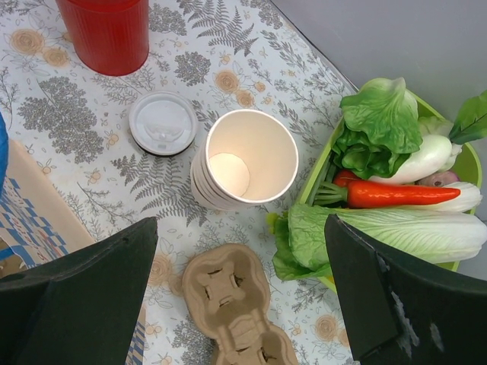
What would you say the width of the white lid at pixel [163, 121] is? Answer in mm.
91 millimeters
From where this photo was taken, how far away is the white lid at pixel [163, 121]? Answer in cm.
42.0 centimeters
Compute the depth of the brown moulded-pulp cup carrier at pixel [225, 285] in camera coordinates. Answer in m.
0.414 meters
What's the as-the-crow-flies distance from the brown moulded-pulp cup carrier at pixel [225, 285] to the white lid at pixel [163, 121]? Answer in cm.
24.5 centimeters
